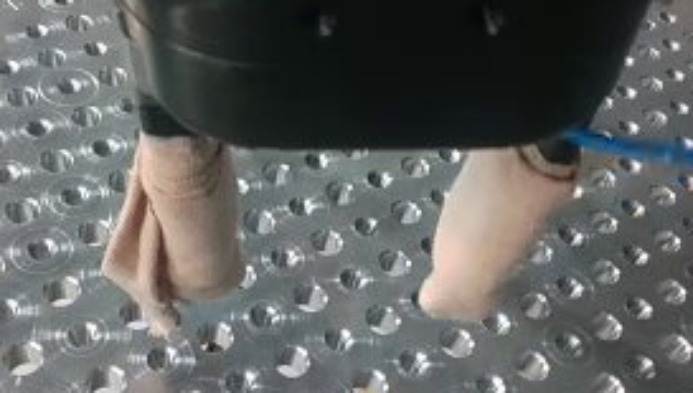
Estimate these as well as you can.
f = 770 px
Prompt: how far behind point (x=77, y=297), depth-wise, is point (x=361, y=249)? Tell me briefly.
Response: About 3.0 centimeters.

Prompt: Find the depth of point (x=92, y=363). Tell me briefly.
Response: I'd say 17.8 centimeters.

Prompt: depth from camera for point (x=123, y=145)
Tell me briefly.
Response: It's about 22.6 centimeters away.

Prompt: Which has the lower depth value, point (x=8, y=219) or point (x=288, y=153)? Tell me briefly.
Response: Point (x=8, y=219) is the nearer one.

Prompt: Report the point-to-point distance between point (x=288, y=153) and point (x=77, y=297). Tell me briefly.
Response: Roughly 7.9 centimeters in a straight line.

